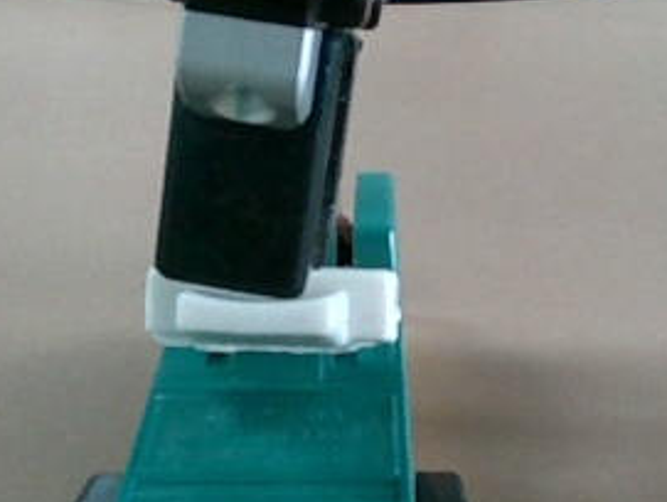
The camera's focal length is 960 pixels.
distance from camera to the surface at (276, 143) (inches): 5
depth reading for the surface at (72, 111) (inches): 15
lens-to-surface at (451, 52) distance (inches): 18
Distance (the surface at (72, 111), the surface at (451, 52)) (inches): 7
